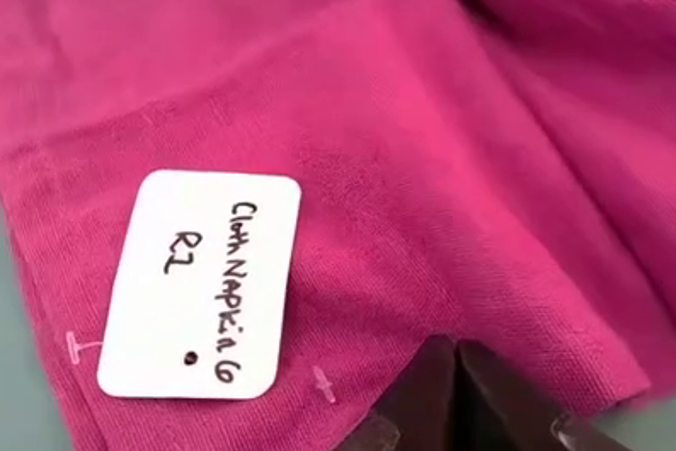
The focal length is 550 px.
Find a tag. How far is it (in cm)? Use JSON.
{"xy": [191, 337], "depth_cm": 11.5}
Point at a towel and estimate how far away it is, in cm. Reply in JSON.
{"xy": [612, 164], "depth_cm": 11.9}
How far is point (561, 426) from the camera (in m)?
0.07
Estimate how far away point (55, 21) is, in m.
0.15
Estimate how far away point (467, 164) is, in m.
0.12
